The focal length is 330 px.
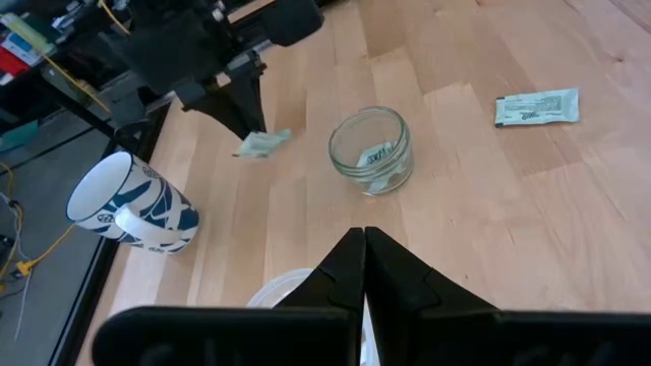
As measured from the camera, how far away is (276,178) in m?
0.381

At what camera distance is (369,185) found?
0.965 ft

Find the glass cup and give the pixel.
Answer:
(371,151)

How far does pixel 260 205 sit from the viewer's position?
368 mm

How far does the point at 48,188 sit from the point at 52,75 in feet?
3.308

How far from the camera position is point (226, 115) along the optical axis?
28.2cm

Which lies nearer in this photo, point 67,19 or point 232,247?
point 232,247

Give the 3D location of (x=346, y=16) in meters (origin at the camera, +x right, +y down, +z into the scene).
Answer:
(0.028, -0.268, 0.518)

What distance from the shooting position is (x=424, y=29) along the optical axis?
41.4cm

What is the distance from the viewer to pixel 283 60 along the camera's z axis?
52.6cm

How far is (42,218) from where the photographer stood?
2.703m

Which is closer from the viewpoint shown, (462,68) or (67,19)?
(462,68)

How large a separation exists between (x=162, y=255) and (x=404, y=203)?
0.294 metres

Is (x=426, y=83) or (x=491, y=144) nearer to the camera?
(x=491, y=144)

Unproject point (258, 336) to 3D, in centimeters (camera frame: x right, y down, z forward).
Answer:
(-0.8, 1.6, 3.6)

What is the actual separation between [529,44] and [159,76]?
1.131 feet

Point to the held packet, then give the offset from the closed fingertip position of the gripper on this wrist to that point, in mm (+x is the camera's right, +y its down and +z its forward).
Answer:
(261,143), offset (-71, -58, 190)

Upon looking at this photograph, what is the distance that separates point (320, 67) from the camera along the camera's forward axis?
1.534 feet

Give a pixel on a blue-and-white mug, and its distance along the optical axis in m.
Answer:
(135, 204), 0.314 m

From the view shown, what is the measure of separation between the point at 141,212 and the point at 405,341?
1.049ft
